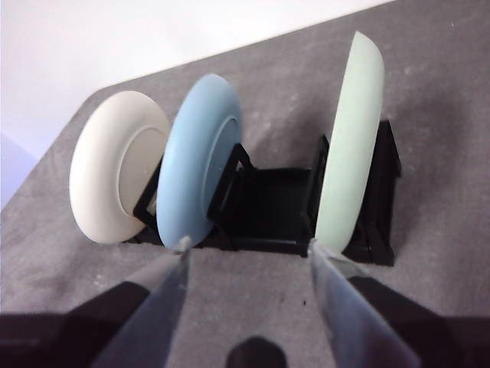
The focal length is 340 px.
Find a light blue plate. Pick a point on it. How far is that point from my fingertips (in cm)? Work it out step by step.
Where the fingertips would meet: pixel (250, 249), depth ≈ 13.4 cm
Light blue plate: pixel (207, 129), depth ≈ 31.3 cm
Ahead = object depth - fingertip depth = 31.3 - 13.4 = 17.9 cm
Right of the fingertips ≈ -4.0 cm
Down from the fingertips ≈ -7.4 cm
Straight-line distance = sqrt(ahead^2 + right^2 + down^2) = sqrt(17.9^2 + (-4.0)^2 + (-7.4)^2) = 19.8 cm
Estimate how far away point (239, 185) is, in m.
0.449
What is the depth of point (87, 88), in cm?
98.8
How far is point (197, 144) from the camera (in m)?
0.304
